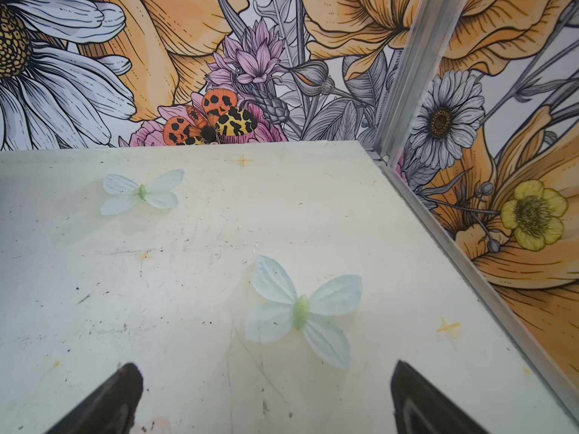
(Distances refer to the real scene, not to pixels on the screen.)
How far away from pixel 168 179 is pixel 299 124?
22.8 centimetres

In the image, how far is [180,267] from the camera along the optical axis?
23.0 centimetres

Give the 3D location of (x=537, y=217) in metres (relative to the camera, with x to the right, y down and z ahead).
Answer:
(0.242, 0.001, 0.276)

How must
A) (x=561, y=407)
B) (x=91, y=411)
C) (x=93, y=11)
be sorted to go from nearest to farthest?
(x=91, y=411) → (x=561, y=407) → (x=93, y=11)

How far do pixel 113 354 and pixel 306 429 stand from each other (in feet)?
0.473

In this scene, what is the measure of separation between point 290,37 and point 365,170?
19.7 cm

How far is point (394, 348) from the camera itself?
20.1cm

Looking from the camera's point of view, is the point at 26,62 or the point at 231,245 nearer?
the point at 231,245

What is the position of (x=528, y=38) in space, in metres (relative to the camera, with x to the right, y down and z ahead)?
(0.228, -0.161, 0.279)

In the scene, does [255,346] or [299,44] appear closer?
[255,346]

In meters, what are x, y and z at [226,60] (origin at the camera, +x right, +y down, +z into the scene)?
(-0.090, -0.202, 0.355)

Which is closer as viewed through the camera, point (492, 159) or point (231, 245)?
point (231, 245)

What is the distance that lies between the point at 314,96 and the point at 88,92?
1.080ft

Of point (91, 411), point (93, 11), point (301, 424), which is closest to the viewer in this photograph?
point (91, 411)

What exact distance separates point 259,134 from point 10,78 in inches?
13.43

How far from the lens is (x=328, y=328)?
20.6 centimetres

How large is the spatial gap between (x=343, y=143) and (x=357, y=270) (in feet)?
0.793

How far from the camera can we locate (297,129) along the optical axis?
0.439 meters

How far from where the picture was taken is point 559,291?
261mm

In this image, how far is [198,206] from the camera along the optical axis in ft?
0.962

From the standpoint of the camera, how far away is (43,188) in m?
0.290

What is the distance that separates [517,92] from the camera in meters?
0.290

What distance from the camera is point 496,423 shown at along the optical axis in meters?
0.174
